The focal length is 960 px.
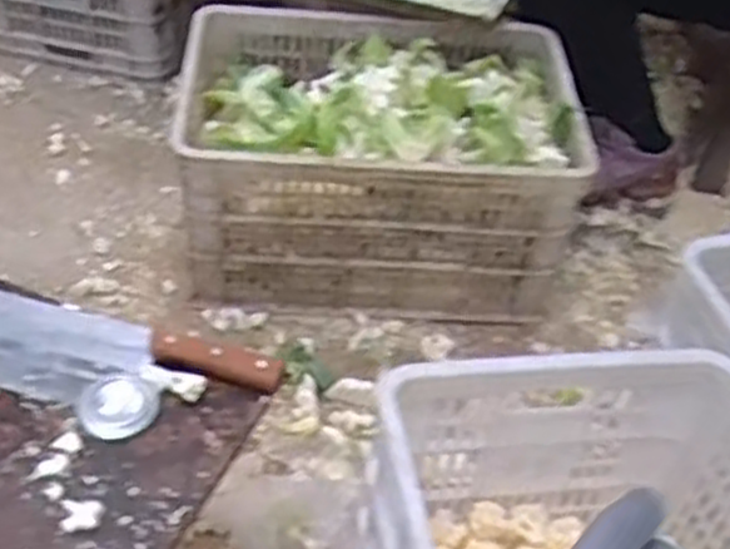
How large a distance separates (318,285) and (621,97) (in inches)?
24.64

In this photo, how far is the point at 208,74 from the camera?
145.5cm

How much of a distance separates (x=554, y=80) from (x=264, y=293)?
510mm

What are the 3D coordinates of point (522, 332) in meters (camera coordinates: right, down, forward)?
(0.222, 0.082, 1.355)

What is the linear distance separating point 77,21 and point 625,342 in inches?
43.65

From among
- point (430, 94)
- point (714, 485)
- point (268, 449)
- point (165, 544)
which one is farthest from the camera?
point (430, 94)

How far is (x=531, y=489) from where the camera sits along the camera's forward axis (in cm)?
101.6

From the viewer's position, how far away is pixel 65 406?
0.806m

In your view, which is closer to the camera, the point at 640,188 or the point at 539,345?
the point at 539,345

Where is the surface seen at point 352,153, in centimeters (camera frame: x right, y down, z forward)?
(-1.6, -15.4, 121.8)

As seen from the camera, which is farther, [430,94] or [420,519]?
[430,94]

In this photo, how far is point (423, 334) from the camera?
1.317m

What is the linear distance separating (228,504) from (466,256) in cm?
47.2

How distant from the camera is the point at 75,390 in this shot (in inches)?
32.20

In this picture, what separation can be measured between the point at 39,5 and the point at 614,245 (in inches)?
43.07

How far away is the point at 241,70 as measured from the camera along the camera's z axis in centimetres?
144.0

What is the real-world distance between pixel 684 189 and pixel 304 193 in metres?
0.799

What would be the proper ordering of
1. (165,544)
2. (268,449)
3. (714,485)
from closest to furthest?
(165,544) < (714,485) < (268,449)

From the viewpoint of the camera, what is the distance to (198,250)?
1.262 meters

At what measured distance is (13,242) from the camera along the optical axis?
55.89 inches

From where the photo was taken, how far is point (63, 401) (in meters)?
0.810

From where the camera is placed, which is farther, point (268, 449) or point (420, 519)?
point (268, 449)

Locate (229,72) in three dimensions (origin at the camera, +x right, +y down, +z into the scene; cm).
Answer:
(-20.3, -30.4, 143.7)
